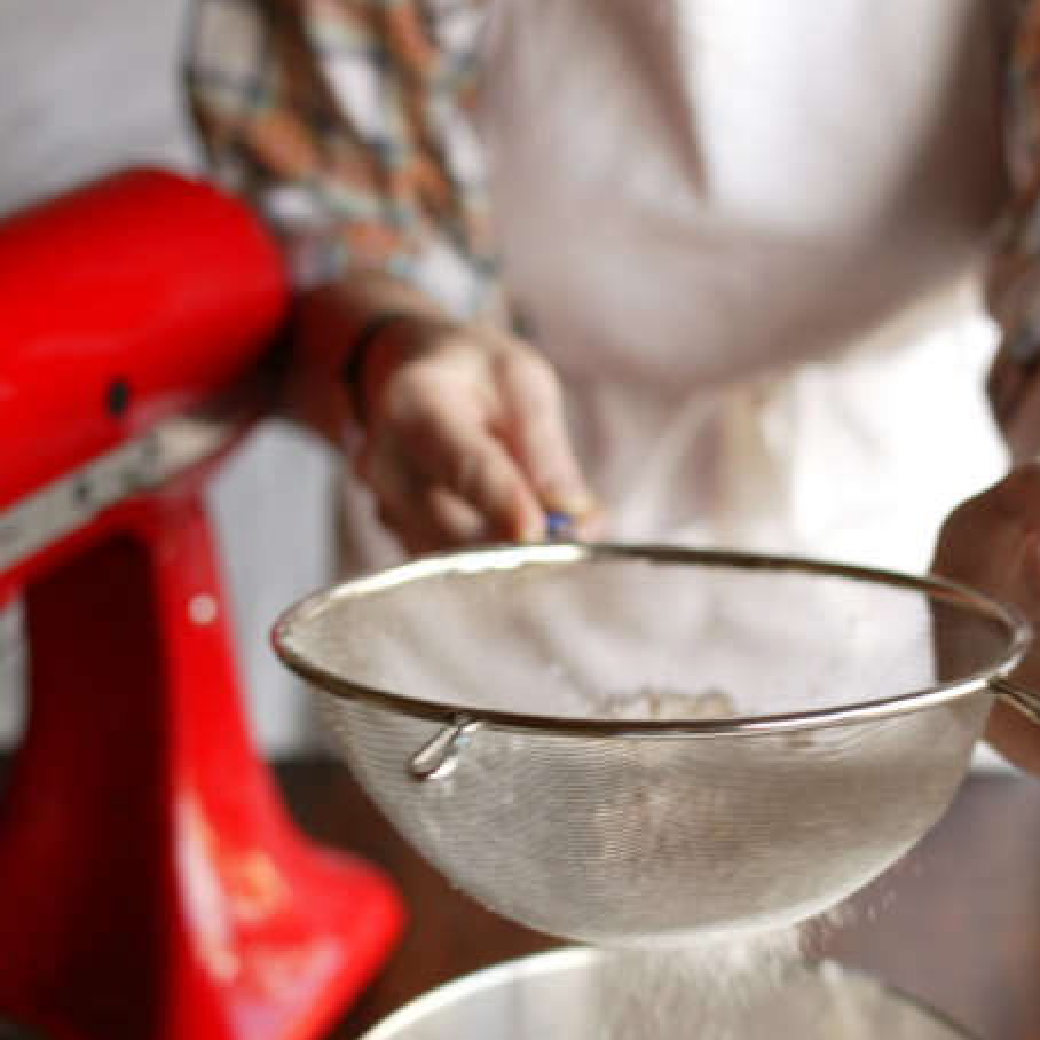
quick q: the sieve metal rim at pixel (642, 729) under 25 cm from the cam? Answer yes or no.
No.
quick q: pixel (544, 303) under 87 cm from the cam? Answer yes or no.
No.
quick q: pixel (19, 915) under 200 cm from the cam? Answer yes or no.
Yes.
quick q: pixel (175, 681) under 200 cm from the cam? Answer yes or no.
Yes.
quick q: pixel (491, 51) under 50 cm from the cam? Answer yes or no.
No.
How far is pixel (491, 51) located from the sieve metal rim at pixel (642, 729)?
61 cm.
